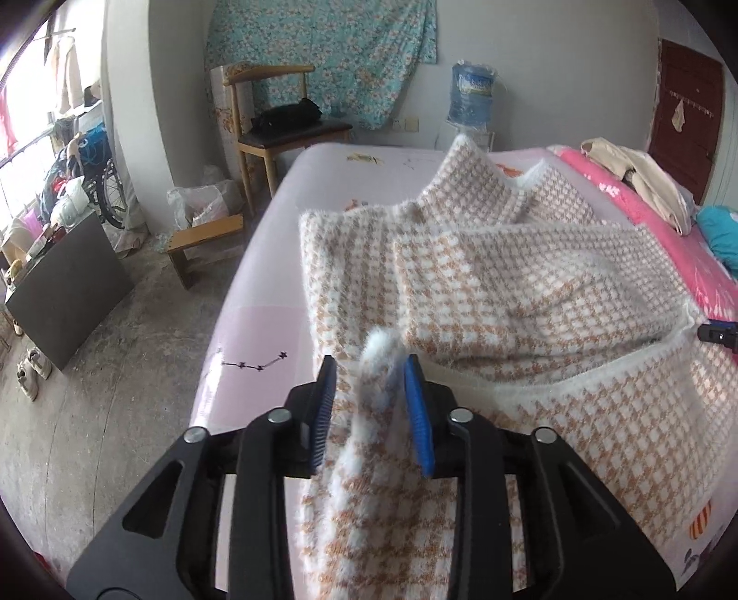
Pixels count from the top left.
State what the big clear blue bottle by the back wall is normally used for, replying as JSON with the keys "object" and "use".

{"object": "big clear blue bottle", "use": "holding drinking water"}

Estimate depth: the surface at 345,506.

9.3 cm

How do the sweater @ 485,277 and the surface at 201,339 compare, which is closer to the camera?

The sweater @ 485,277

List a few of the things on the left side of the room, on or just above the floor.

Wooden chair, low wooden bench, plastic bag, shoes, spoked wheel

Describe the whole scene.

A fuzzy white and brown checked garment is spread over a pale pink surface, with a black two-jaw gripper at its near edge. Behind it is a room with a concrete floor, grey walls, a wooden chair and a patterned blue-green cloth hanging on the wall.

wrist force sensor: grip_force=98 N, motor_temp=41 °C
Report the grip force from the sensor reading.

98 N

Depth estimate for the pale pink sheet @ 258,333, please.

19.7 cm

